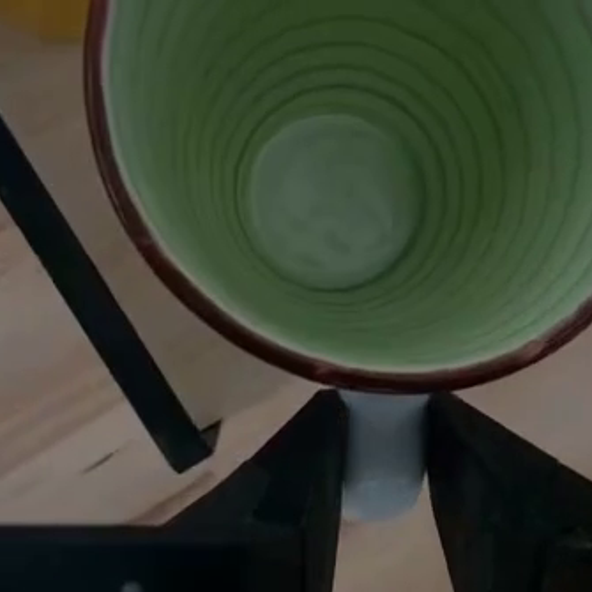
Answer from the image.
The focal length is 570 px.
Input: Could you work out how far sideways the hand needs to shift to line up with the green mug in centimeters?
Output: right: 0.3
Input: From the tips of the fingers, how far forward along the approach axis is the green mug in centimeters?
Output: 4.9
